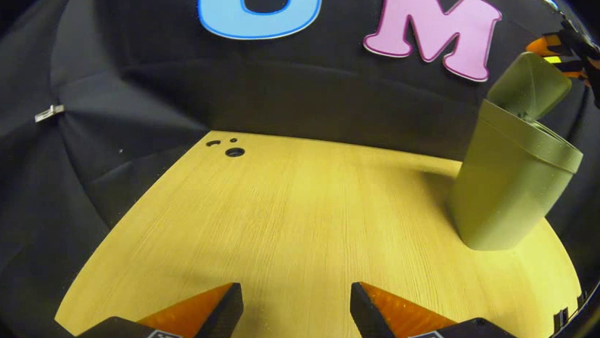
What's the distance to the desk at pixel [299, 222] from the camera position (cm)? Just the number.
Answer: 41.3
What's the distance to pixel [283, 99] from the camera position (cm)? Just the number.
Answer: 59.7
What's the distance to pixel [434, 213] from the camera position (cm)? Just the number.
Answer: 45.3
